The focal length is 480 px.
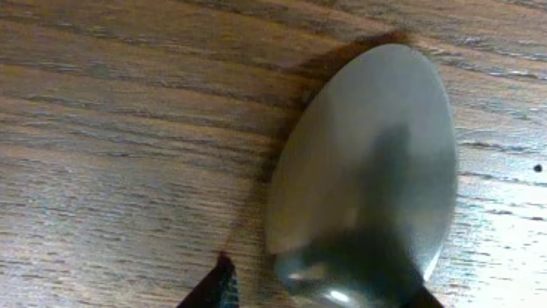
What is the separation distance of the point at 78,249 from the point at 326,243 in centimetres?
5.0

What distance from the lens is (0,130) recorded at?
0.277 feet

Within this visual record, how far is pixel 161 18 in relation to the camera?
73 mm

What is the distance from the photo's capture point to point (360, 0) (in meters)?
0.069

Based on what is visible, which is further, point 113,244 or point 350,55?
point 113,244

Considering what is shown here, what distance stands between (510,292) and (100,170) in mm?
83

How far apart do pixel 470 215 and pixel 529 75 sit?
2.8cm

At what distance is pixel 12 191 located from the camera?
0.091 m

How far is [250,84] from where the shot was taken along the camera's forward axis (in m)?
0.077

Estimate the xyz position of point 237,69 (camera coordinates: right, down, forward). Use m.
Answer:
(-0.006, -0.013, 0.076)

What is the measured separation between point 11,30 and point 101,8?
0.049 feet

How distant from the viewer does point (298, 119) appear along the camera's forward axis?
3.15 inches

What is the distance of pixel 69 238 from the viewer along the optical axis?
0.315 ft

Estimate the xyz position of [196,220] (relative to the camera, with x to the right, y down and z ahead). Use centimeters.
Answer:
(-1.4, 1.2, 9.2)

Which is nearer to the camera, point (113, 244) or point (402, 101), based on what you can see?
point (402, 101)

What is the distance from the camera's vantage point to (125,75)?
7.8cm

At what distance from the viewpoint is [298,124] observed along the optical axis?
8.0 centimetres

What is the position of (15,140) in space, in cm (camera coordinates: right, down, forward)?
(-4.4, -0.2, 8.5)

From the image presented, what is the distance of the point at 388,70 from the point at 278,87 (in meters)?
0.018

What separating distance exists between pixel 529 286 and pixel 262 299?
0.054 meters
